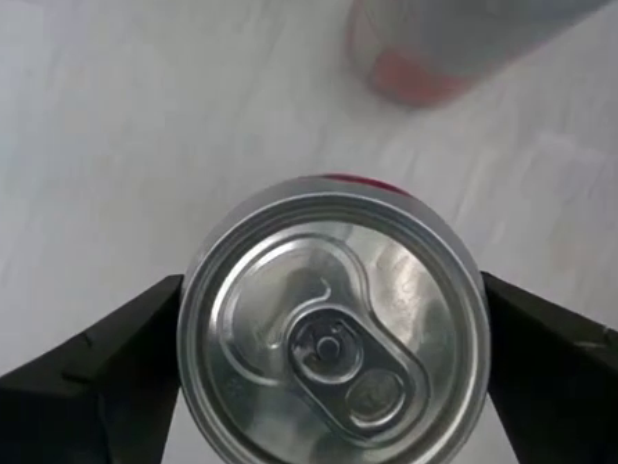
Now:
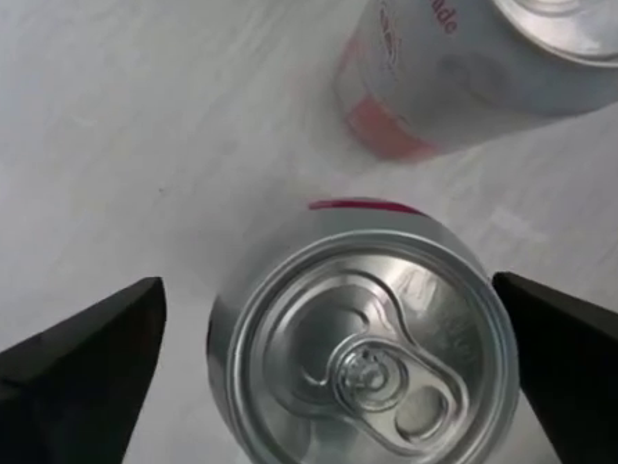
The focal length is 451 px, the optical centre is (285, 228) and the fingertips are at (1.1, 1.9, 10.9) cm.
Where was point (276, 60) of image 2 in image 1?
[284, 43]
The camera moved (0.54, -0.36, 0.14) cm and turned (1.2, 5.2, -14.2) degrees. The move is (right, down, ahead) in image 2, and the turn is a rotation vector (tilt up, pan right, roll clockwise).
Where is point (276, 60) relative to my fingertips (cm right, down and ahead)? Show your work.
Same point in image 1: (284, 43)
Lens distortion: small
Corrected for the turn = (284, 43) rotated by (-1.2, -5.2, 14.2) degrees = (288, 54)
Disparity in x = 288 - 276 = 12 px
Pixels from centre = 288 - 285 = 3 px
Depth = (focal length * move right - pixels from centre * move ahead) / disparity = (451 * 0.54 - 3 * 0.14) / 12 = (243.54 - 0.42) / 12 = 243.12 / 12 = 20.3 cm
Right of the camera = (x - centre x) * depth / focal length = (276 - 285) * 20.3 / 451 = -0.4 cm
Down from the camera = (y - centre y) * depth / focal length = (60 - 228) * 20.3 / 451 = -7.6 cm
Offset = (right, down, depth) - fingertips = (-0.4, -7.6, 20.3) - (1.1, 1.9, 10.9) = (-1.5, -9.5, 9.4) cm
Between the fingers? no
